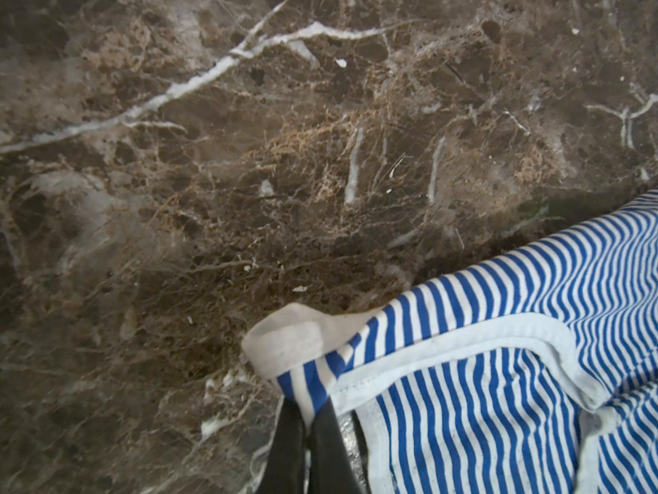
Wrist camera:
1. What depth would a depth sensor at the camera report for the striped cloth at [522, 378]?
Roughly 15.9 centimeters.
2. How far is the striped cloth at [522, 378] laterally from where the fingertips are?
Right 12.4 centimeters.
